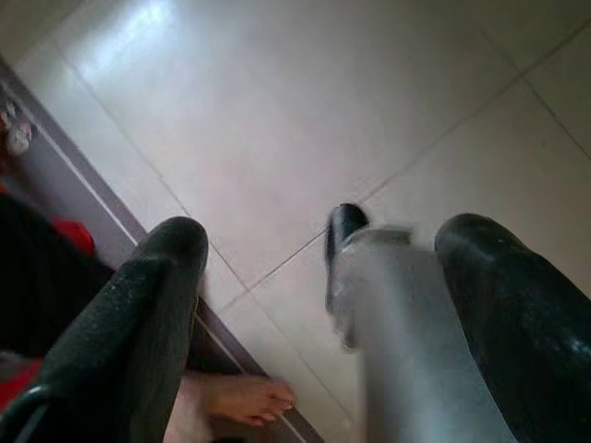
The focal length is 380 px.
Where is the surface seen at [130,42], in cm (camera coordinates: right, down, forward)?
(-30.8, -32.1, 68.2)

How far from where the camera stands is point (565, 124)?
2.054 ft

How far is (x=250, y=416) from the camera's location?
647 mm

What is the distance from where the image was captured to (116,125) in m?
0.687

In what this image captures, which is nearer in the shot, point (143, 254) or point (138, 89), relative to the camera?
point (143, 254)

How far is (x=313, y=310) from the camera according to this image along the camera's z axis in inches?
26.24

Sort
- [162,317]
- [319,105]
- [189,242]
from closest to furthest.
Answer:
[162,317]
[189,242]
[319,105]

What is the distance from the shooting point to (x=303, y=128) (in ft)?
2.137

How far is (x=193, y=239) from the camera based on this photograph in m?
0.094

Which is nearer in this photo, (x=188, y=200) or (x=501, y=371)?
(x=501, y=371)

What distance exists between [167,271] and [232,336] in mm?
649

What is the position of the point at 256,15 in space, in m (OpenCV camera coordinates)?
(-0.076, -0.355, 0.652)

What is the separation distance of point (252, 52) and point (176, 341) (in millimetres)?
663

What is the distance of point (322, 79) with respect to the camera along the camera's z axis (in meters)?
0.647

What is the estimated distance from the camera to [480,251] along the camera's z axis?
0.081 meters

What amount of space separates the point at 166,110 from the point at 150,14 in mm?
178

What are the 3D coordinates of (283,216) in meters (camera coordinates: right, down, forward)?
(-0.027, -0.005, 0.657)

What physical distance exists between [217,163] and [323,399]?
0.465 m

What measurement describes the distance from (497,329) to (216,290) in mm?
643

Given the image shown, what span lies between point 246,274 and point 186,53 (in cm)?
40.7

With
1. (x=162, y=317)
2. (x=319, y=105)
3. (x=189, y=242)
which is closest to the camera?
(x=162, y=317)

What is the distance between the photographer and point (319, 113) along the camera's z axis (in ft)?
2.128
